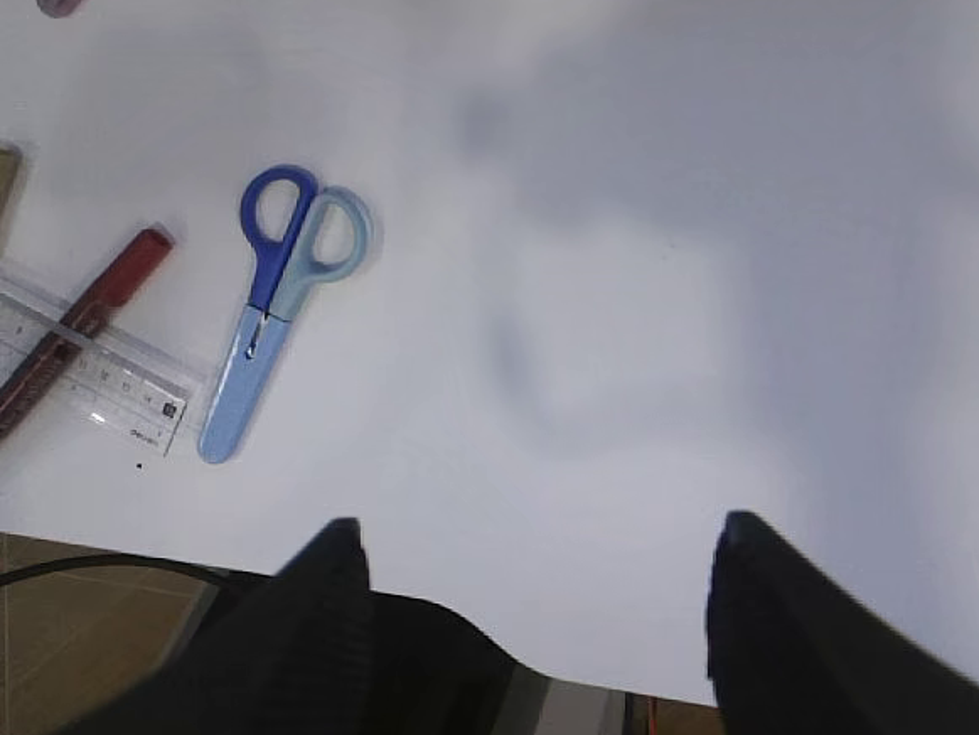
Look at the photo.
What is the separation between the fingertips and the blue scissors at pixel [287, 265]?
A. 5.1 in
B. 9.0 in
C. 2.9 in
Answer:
B
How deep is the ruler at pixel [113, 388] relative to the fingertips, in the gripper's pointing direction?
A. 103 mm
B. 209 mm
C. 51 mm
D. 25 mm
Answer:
B
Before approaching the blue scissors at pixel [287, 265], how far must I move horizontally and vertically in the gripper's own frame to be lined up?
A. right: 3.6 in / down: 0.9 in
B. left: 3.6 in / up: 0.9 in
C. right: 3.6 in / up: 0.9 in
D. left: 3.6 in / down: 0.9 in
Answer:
D
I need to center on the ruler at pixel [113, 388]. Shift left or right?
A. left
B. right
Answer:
A
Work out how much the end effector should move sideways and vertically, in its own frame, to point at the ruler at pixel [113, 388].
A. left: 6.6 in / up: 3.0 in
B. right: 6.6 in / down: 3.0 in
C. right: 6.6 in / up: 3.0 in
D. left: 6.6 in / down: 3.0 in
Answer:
D
